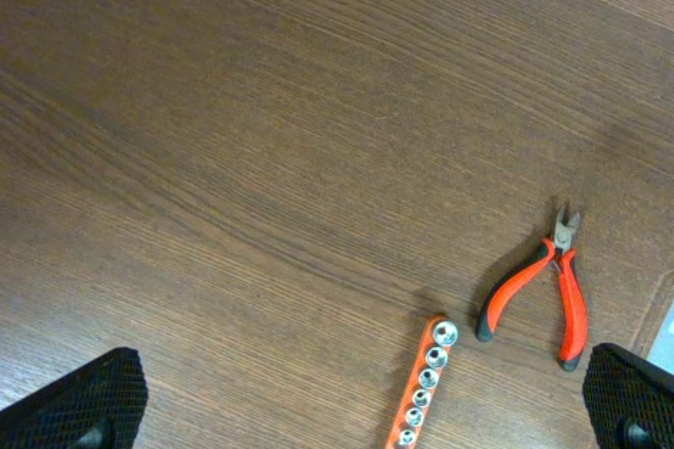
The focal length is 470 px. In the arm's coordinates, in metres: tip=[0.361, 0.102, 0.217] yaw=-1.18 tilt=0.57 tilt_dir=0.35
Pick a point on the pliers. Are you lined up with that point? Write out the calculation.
Pliers: pixel (557, 250)
Where the gripper would land: (357, 293)
Error right in the image ≈ 0.137 m
Error up in the image ≈ 0.031 m
Image right, in the arm's axes = (cos(yaw), sin(yaw)) = (cos(-1.18), sin(-1.18)) = (0.381, -0.925)
Image up, in the arm's axes = (-sin(yaw), cos(yaw)) = (0.925, 0.381)
Move = error right · image right + error up · image up = 0.137 · (0.381, -0.925) + 0.031 · (0.925, 0.381) = (0.081, -0.115) m
Goal = tip + move = (0.361, 0.102) + (0.081, -0.115) = (0.442, -0.013) m
Length of the move = √(0.081² + (-0.115)²) = 0.141 m
Lined up (within 0.02 m)? 0.141 ≥ 0.02, so no
